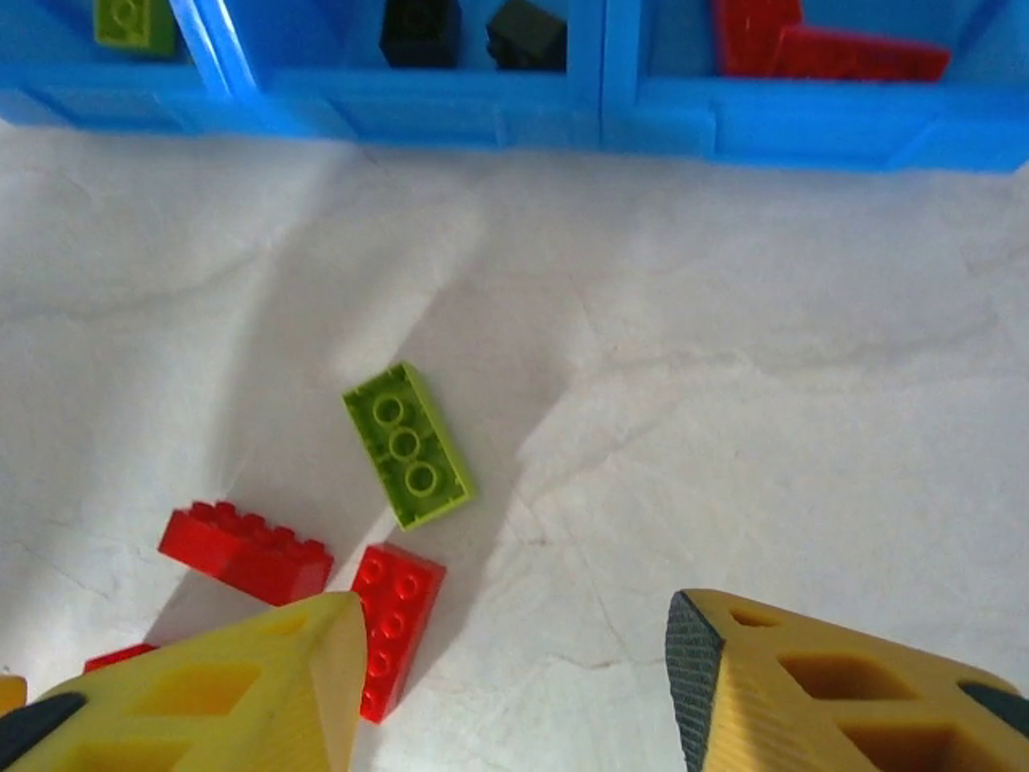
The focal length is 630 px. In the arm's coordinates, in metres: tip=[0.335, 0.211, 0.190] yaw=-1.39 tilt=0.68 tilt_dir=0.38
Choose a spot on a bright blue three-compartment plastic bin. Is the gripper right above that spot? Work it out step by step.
Bright blue three-compartment plastic bin: pixel (280, 68)
Where the gripper would land: (582, 559)
Offset right in the picture ≈ -0.115 m
Offset up in the picture ≈ 0.201 m
Picture right, in the arm's axes = (cos(yaw), sin(yaw)) = (cos(-1.39), sin(-1.39)) = (0.180, -0.984)
Picture up, in the arm's axes = (-sin(yaw), cos(yaw)) = (0.984, 0.180)
Move = offset right · picture right + offset up · picture up = -0.115 · (0.180, -0.984) + 0.201 · (0.984, 0.180) = (0.177, 0.149) m
Goal = tip + move = (0.335, 0.211) + (0.177, 0.149) = (0.512, 0.360) m
Distance to move = √(0.177² + 0.149²) = 0.231 m
Lined up (within 0.02 m)? 0.231 ≥ 0.02, so no
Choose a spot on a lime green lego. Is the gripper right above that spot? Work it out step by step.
Lime green lego: pixel (415, 459)
Where the gripper would land: (582, 559)
Offset right in the picture ≈ -0.067 m
Offset up in the picture ≈ 0.042 m
Picture right, in the arm's axes = (cos(yaw), sin(yaw)) = (cos(-1.39), sin(-1.39)) = (0.180, -0.984)
Picture up, in the arm's axes = (-sin(yaw), cos(yaw)) = (0.984, 0.180)
Move = offset right · picture right + offset up · picture up = -0.067 · (0.180, -0.984) + 0.042 · (0.984, 0.180) = (0.029, 0.073) m
Goal = tip + move = (0.335, 0.211) + (0.029, 0.073) = (0.364, 0.284) m
Distance to move = √(0.029² + 0.073²) = 0.079 m
Lined up (within 0.02 m)? 0.079 ≥ 0.02, so no
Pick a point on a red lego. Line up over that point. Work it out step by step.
Red lego: pixel (259, 558)
Where the gripper would land: (582, 559)
Offset right in the picture ≈ -0.128 m
Offset up in the picture ≈ 0.001 m
Picture right, in the arm's axes = (cos(yaw), sin(yaw)) = (cos(-1.39), sin(-1.39)) = (0.180, -0.984)
Picture up, in the arm's axes = (-sin(yaw), cos(yaw)) = (0.984, 0.180)
Move = offset right · picture right + offset up · picture up = -0.128 · (0.180, -0.984) + 0.001 · (0.984, 0.180) = (-0.022, 0.126) m
Goal = tip + move = (0.335, 0.211) + (-0.022, 0.126) = (0.313, 0.337) m
Distance to move = √((-0.022)² + 0.126²) = 0.128 m
Lined up to begin with (within 0.02 m)? 0.128 ≥ 0.02, so no
